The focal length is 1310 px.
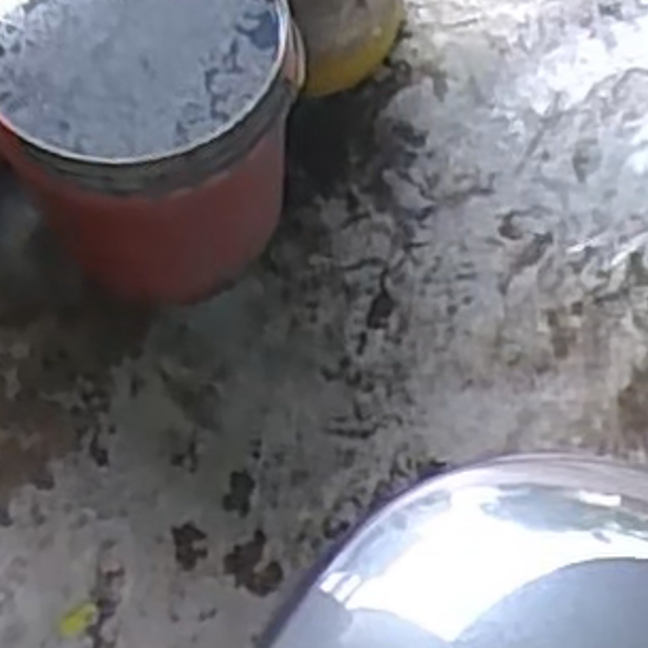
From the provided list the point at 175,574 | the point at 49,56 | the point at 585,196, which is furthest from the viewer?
the point at 585,196

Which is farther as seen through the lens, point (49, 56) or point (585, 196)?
point (585, 196)

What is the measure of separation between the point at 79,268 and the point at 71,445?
0.695 feet

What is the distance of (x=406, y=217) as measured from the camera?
161.4 centimetres

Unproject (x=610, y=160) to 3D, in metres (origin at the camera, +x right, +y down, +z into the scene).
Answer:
(0.363, -0.207, 1.629)

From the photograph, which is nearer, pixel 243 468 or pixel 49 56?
pixel 49 56

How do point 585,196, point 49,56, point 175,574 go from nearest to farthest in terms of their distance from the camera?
point 49,56
point 175,574
point 585,196

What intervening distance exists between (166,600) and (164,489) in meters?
0.118

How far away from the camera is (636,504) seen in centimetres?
39.5

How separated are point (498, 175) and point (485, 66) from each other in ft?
0.557

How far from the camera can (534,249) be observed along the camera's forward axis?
1.591m

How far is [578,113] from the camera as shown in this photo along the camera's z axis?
166.4cm

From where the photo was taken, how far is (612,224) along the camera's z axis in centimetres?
159.8

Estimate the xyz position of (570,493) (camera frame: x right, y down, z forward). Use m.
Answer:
(0.075, 0.052, 0.397)

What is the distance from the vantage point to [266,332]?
154.2 centimetres

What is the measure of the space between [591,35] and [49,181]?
0.802 meters

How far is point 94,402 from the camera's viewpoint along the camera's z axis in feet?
4.946

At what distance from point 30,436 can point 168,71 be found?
47.3cm

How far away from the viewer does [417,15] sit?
1.750 m

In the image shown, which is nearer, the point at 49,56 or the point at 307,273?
the point at 49,56

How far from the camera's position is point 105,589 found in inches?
56.54

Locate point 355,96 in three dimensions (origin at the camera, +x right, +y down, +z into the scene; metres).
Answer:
(0.041, -0.288, 1.647)

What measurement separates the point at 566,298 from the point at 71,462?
609 mm
